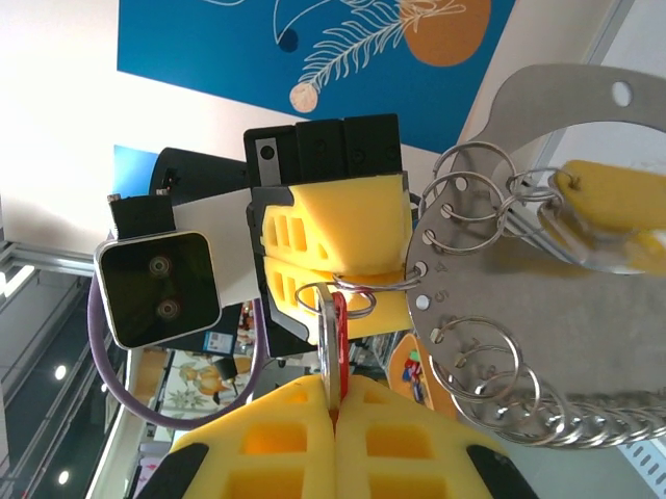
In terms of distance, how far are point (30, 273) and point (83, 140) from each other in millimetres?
3614

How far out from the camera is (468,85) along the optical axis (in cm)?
73.5

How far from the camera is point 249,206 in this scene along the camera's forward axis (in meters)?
0.162

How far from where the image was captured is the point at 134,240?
0.156 meters

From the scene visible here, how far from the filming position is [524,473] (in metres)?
0.641

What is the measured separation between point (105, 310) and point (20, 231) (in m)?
0.808

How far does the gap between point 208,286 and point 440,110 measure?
0.688 meters

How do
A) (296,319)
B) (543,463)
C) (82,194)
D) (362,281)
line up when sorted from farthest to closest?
(82,194) → (543,463) → (296,319) → (362,281)

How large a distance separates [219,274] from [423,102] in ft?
2.161

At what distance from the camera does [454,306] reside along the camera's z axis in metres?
0.108

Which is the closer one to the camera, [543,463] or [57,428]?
[543,463]

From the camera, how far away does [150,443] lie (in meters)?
3.514

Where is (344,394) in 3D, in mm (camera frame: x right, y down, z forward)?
(3, 28, 80)

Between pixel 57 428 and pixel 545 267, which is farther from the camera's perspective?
pixel 57 428

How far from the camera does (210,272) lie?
0.170 m

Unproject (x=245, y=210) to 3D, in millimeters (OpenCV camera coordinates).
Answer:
(-39, -18, 185)

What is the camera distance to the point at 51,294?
3.868 m
